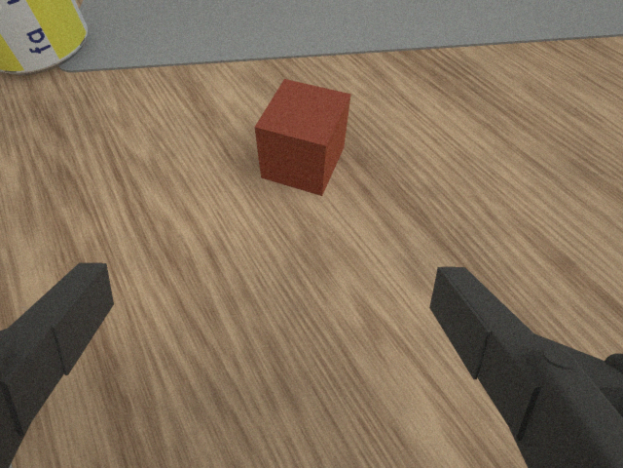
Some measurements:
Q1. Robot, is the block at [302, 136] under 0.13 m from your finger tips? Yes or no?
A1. Yes

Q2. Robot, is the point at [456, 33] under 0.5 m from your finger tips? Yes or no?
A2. Yes

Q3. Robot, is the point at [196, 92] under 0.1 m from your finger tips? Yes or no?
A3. No

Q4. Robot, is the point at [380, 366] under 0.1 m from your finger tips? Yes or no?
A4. Yes

